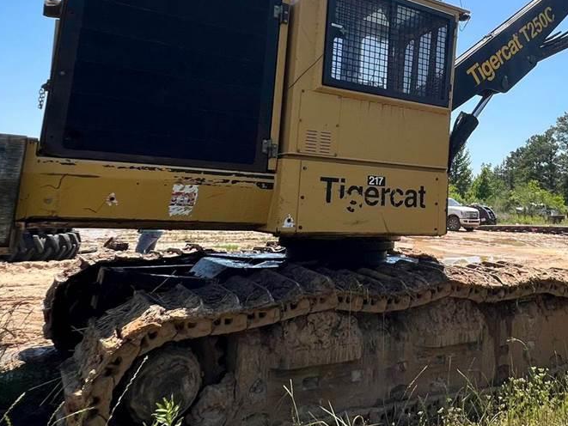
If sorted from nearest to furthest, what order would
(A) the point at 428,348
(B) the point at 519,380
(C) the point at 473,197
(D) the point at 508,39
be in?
(B) the point at 519,380 → (A) the point at 428,348 → (D) the point at 508,39 → (C) the point at 473,197

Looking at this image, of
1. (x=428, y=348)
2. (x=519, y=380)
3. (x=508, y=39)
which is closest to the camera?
(x=519, y=380)

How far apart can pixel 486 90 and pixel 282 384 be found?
3.30 metres

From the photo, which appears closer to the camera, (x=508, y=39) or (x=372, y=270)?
(x=372, y=270)

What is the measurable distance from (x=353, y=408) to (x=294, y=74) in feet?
7.69

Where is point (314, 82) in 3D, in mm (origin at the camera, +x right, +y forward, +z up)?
(215, 3454, 895)

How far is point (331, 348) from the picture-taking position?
339cm

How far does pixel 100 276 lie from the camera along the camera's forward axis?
4.42 metres

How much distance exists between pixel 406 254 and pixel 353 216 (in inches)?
73.8

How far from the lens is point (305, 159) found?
343 centimetres

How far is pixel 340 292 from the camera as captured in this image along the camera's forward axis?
3306mm

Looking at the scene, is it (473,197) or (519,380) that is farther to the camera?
(473,197)

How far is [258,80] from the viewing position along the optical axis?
3456 millimetres

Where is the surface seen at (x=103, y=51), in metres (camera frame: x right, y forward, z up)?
(-1.06, 3.08, 0.96)

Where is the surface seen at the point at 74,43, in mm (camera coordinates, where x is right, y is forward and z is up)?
(-1201, 3022, 978)

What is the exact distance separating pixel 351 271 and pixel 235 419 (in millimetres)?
1280

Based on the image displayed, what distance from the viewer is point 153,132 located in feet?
10.5

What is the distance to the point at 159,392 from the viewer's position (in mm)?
2952

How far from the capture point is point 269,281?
3.45m

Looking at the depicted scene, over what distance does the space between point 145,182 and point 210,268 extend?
1218 millimetres

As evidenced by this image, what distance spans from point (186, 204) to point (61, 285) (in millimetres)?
2043

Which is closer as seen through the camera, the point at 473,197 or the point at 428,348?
the point at 428,348

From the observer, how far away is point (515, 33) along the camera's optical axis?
492 cm
